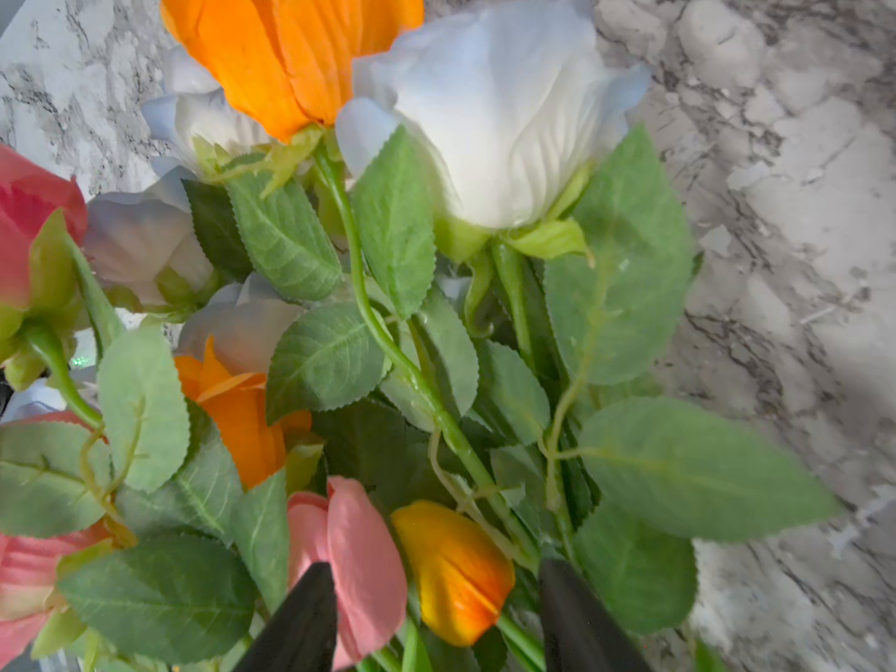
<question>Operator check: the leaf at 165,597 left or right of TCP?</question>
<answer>left</answer>
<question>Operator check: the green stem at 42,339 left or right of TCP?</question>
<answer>left</answer>
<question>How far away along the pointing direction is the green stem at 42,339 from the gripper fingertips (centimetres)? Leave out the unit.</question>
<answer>6</answer>
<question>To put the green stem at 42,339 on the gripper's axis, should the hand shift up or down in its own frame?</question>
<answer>up</answer>
